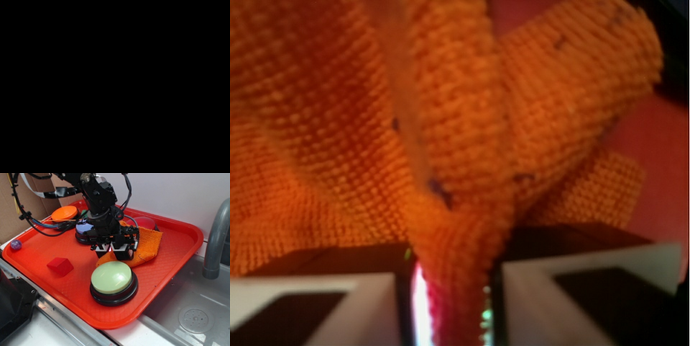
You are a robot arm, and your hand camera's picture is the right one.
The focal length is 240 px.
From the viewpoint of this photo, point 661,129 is 0.08 m away.
